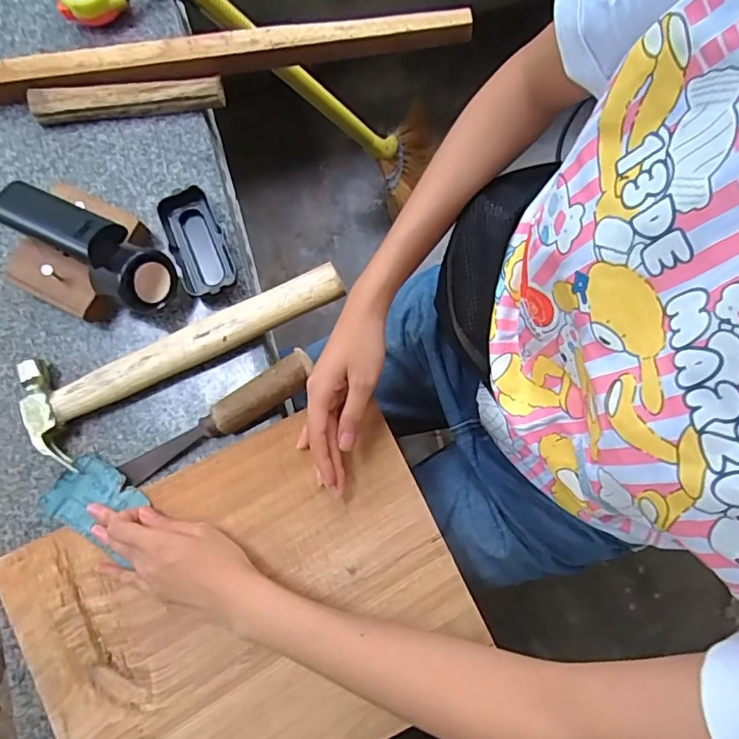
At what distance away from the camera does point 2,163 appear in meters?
0.56

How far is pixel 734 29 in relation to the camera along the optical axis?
214 millimetres

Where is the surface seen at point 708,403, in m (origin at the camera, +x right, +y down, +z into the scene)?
(0.148, 0.015, 0.236)

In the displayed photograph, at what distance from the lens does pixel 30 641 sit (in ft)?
1.54

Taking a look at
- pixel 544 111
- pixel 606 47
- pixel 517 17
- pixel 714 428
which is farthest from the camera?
pixel 517 17

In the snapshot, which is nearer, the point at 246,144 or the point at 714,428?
the point at 714,428

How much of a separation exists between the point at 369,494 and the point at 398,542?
0.159ft

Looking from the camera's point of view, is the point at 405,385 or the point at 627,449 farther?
the point at 405,385

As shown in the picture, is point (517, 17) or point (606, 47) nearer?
point (606, 47)

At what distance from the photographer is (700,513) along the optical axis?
0.816ft

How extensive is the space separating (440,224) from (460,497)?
281mm

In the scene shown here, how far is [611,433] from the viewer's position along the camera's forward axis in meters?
0.29

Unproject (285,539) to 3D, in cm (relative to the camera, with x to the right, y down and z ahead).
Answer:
(-7.5, 15.2, 47.8)

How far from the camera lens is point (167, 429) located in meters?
0.51

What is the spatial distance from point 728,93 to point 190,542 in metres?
0.45

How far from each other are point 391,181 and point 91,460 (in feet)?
2.72

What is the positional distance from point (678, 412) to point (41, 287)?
51.6cm

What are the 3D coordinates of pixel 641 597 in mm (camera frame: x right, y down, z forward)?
(531, 446, 1051)

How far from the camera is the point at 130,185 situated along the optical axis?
1.811 ft

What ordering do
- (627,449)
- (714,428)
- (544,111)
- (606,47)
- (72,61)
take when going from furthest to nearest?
1. (72,61)
2. (544,111)
3. (606,47)
4. (627,449)
5. (714,428)

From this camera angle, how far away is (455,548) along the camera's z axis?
54.4 centimetres

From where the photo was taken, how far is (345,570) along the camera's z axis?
1.544 feet

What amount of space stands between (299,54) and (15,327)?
403 millimetres
